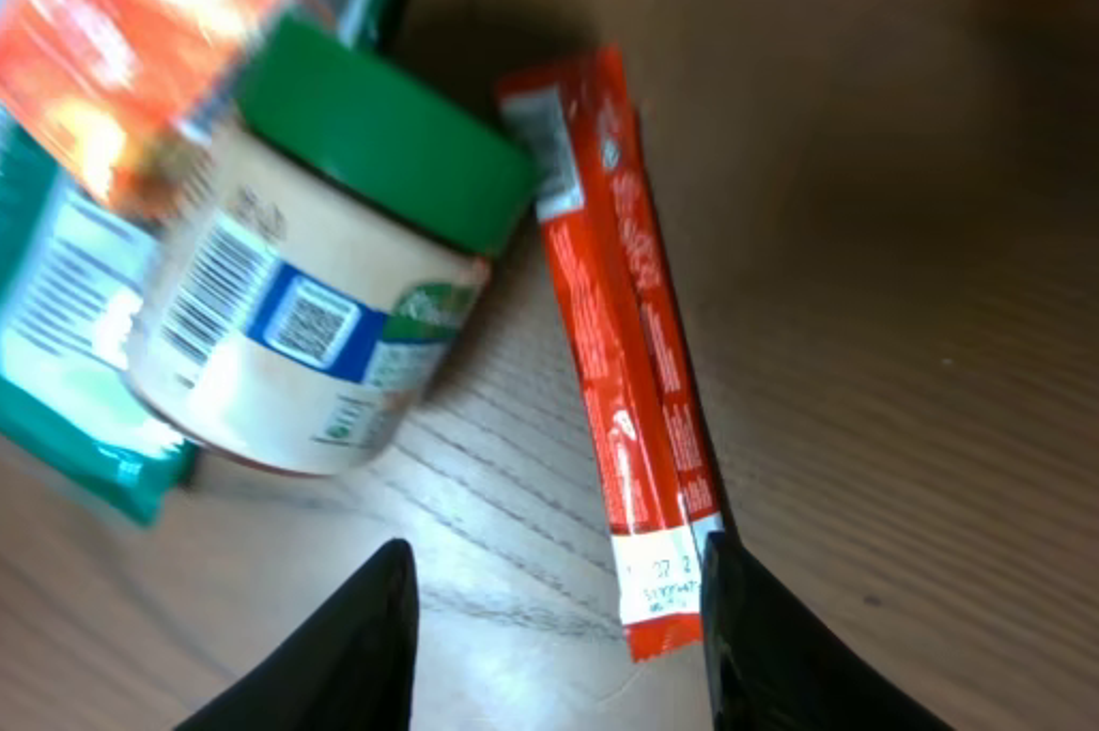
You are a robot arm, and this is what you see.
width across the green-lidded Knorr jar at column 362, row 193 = 6.0 cm
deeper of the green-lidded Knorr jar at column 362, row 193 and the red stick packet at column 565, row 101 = the red stick packet
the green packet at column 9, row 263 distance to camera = 20.0 cm
